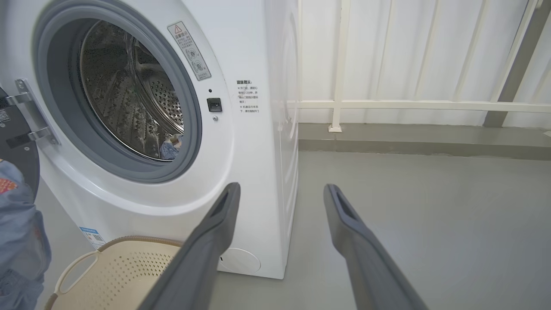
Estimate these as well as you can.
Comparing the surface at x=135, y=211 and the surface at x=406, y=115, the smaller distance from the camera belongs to the surface at x=135, y=211.
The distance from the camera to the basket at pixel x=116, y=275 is 49 centimetres.
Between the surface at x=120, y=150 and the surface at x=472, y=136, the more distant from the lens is the surface at x=472, y=136.
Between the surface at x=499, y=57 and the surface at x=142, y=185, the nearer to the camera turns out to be the surface at x=142, y=185.
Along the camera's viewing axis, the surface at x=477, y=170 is 84 centimetres out.
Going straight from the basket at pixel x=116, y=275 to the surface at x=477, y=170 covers 130 centimetres.
